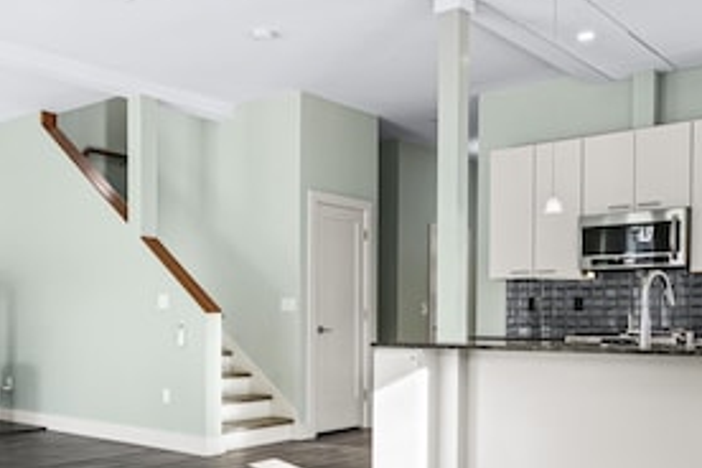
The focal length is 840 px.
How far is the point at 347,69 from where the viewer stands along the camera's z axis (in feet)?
22.4

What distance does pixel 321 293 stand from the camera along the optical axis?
24.9 feet

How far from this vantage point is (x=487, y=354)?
15.8 ft

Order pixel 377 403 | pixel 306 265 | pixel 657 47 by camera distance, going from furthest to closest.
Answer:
pixel 306 265 > pixel 657 47 > pixel 377 403

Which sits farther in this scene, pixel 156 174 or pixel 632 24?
pixel 156 174

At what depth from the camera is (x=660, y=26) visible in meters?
5.82

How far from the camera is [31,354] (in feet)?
26.2

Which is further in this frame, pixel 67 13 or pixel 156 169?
pixel 156 169

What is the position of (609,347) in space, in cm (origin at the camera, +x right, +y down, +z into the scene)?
(134, 61, 447)

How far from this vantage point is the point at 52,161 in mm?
7916

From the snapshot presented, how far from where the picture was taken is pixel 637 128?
6.67 m

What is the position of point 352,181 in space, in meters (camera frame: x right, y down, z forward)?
(-0.01, -0.47, 8.05)

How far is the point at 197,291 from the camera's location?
6818 millimetres

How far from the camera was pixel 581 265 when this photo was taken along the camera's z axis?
260 inches

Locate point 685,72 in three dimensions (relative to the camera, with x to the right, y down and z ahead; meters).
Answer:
(2.52, -1.20, 6.78)

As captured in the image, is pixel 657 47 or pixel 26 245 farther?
pixel 26 245

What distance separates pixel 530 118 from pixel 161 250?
3.35 m

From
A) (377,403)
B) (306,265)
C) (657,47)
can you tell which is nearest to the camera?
(377,403)

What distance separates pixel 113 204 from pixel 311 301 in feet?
6.52

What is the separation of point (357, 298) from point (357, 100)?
6.05ft

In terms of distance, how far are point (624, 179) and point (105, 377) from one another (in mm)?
4632

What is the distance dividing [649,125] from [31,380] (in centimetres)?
601

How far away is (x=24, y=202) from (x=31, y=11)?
3.10 m
